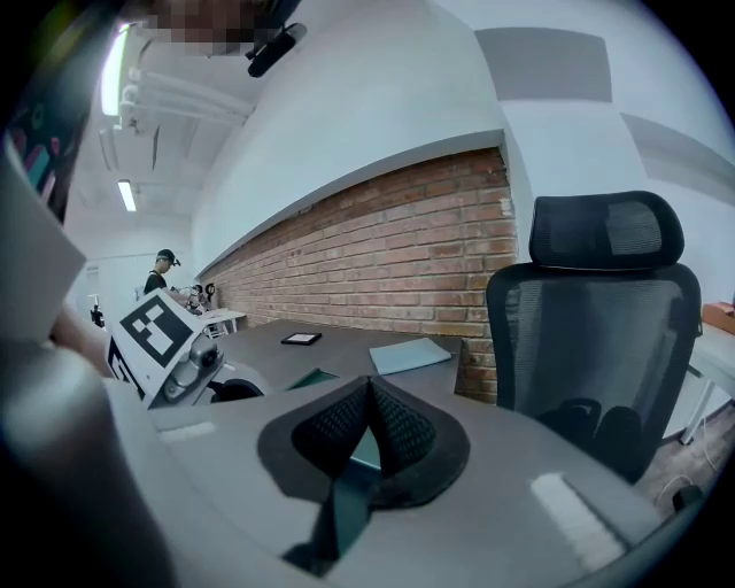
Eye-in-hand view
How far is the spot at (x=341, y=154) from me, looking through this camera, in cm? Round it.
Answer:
59cm
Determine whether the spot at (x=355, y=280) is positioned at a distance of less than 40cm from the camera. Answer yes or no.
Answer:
no
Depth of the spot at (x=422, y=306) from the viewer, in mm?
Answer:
654mm
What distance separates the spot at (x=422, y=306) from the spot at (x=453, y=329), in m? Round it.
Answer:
0.15m
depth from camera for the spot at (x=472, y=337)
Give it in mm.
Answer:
565mm
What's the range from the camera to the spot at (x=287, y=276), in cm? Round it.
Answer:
109cm
